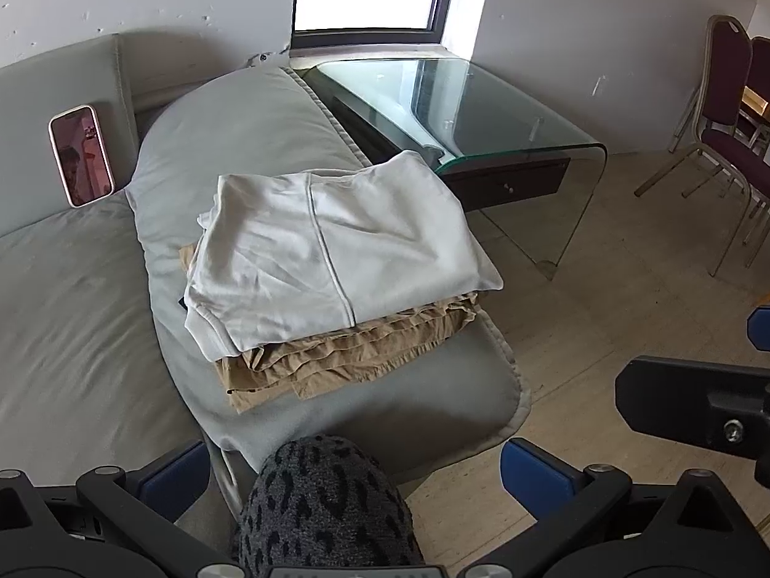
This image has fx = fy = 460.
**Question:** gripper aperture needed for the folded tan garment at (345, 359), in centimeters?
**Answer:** roughly 4.7cm

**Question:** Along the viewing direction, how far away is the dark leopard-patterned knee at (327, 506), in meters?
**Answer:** roughly 0.297m

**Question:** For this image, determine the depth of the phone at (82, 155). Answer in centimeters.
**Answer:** roughly 59.8cm

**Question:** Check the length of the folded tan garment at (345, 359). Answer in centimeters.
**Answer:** roughly 22.5cm

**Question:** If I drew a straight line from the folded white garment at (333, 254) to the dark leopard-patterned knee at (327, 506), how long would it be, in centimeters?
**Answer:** roughly 22.1cm

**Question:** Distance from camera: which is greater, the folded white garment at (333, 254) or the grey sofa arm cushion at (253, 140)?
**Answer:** the grey sofa arm cushion

